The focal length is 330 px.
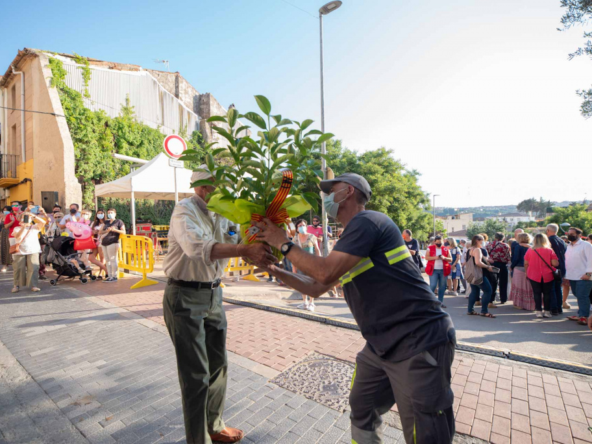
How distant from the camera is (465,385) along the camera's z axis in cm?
357

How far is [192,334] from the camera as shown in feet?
8.05

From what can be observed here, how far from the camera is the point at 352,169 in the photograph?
31.5 m

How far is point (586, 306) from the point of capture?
21.5 feet

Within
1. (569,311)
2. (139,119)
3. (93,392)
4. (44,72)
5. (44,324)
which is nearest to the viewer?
(93,392)

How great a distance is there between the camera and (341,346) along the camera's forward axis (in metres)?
4.66

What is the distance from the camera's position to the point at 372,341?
2.01 meters

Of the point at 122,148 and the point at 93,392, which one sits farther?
the point at 122,148

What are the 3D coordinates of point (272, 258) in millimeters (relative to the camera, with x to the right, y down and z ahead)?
(-154, 236, 2190)

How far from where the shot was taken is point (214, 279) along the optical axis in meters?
2.72

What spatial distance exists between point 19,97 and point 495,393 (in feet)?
81.5

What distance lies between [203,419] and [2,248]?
1477cm

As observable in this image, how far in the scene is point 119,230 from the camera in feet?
31.0

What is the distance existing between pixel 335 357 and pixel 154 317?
11.7 feet

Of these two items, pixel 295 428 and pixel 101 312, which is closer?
pixel 295 428

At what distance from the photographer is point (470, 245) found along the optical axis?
314 inches

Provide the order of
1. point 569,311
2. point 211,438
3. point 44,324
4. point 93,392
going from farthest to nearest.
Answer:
1. point 569,311
2. point 44,324
3. point 93,392
4. point 211,438

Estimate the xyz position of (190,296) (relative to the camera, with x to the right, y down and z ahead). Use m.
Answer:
(-0.80, 0.57, 2.53)

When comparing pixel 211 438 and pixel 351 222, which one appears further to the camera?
pixel 211 438

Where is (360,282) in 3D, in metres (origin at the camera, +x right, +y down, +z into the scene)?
(0.39, 0.37, 2.01)

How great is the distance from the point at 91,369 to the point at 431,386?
3.99 m

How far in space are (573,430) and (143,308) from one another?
6602 millimetres

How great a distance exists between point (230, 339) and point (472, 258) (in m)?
5.60
